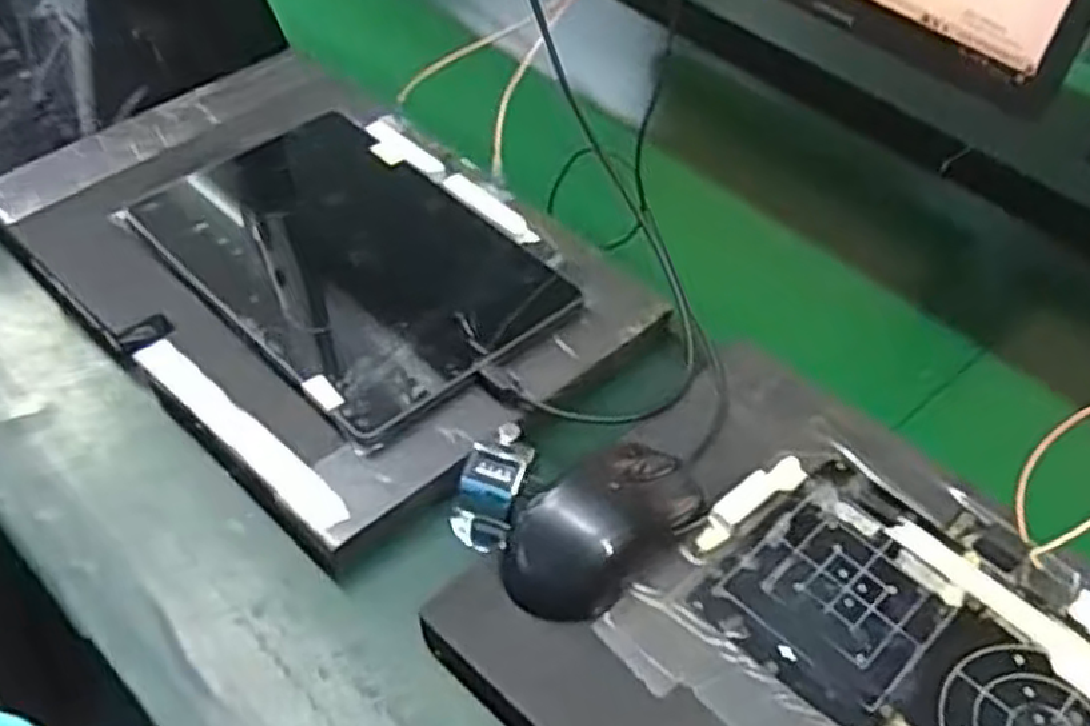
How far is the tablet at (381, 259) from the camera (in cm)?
60.2
